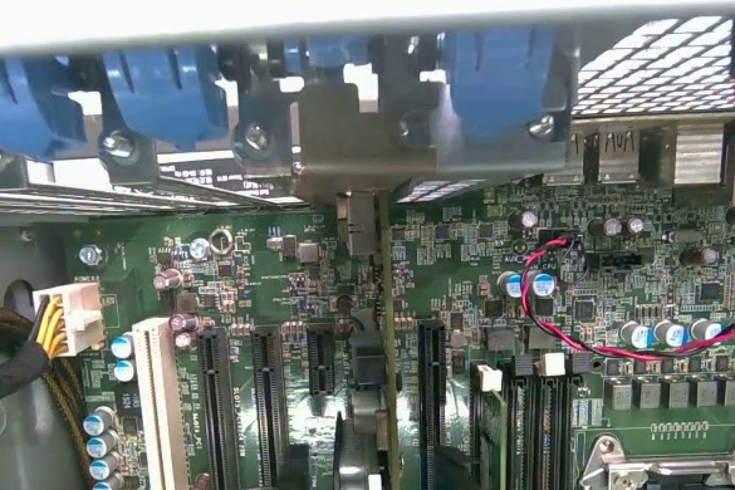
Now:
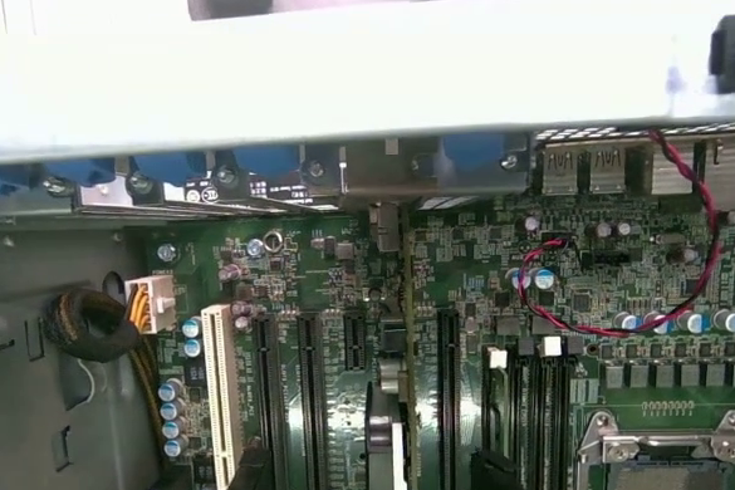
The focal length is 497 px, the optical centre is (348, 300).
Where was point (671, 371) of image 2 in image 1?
[686, 389]
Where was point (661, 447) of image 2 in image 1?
[673, 476]
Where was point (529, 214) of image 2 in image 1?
[525, 208]
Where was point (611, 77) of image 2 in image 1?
out of view
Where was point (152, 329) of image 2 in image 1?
[70, 351]
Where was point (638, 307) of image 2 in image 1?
[648, 315]
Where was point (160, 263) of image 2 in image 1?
[83, 268]
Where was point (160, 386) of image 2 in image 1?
[85, 417]
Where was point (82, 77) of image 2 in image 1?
out of view
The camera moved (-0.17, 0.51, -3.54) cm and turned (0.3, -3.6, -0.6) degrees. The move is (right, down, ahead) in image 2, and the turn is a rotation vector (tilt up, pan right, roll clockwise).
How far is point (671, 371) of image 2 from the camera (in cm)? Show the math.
Match in image 1: (686, 389)
Lens distortion: small
With the camera's turn undone = (686, 389) rotated by (-0.3, 3.6, 0.6) degrees = (733, 400)
Disparity in x = 733 - 671 = 62 px
Pixels from centre = 733 - 348 = 385 px
Depth = (focal length × move right - pixels from centre × move ahead) / disparity = (497 × (-0.17) - 385 × (-3.54)) / 62 = (-84.49 - (-1362.9)) / 62 = 1278.41 / 62 = 20.6 cm
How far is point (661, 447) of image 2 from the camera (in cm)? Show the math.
Match in image 1: (673, 476)
Lens distortion: small
With the camera's turn undone = (673, 476) rotated by (-0.3, 3.6, 0.6) degrees = (718, 491)
Disparity in x = 718 - 661 = 57 px
Pixels from centre = 718 - 348 = 370 px
Depth = (focal length × move right - pixels from centre × move ahead) / disparity = (497 × (-0.17) - 370 × (-3.54)) / 57 = (-84.49 - (-1309.8)) / 57 = 1225.31 / 57 = 21.5 cm
